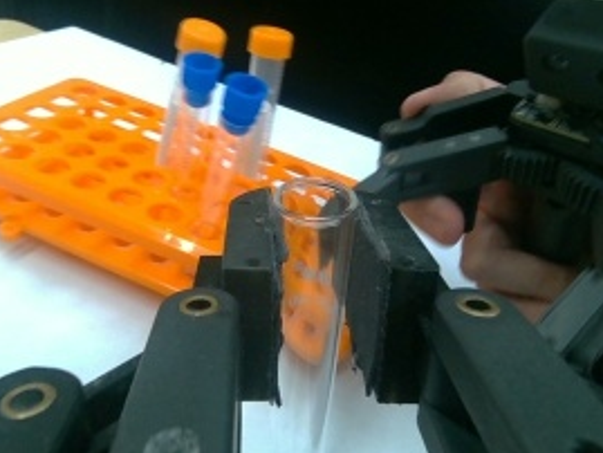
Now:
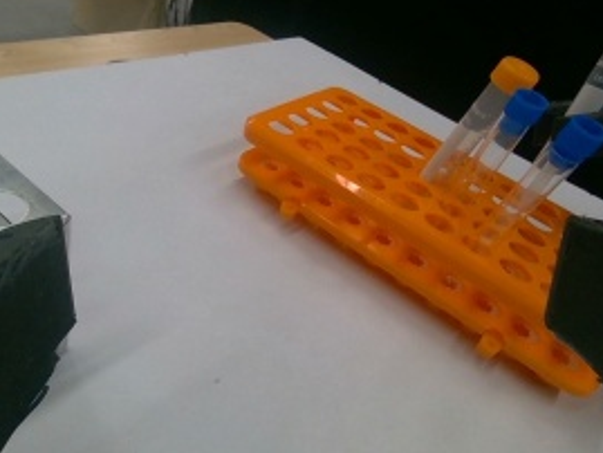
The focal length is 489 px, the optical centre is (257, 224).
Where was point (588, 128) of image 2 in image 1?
[241, 89]
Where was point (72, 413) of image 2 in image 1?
out of view
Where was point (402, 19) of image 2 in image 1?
out of view
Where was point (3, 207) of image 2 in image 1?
out of view
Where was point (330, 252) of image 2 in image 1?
[70, 266]
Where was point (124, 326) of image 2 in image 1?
out of view
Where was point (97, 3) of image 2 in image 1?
out of view
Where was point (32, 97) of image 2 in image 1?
out of view
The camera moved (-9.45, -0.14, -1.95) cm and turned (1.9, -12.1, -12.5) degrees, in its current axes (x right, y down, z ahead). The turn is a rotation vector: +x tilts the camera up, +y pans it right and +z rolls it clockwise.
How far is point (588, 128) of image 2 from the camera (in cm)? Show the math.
Same point in image 1: (241, 89)
Lens distortion: small
With the camera's turn undone = (241, 89) rotated by (-1.9, 12.1, 12.5) degrees = (373, 115)
Parallax in x = 373 - 588 = -215 px
Pixels from centre = 373 - 257 = 116 px
Depth = (focal length * move right - pixels from centre * move ahead) / parallax = (489 * (-9.45) - 116 * (-1.95)) / (-215) = (-4621.05 - (-226.2)) / (-215) = -4394.85 / (-215) = 20.4 cm
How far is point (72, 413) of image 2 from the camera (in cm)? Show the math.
Same point in image 1: out of view, so can't triangulate
Depth by eye ≈ 18.8 cm
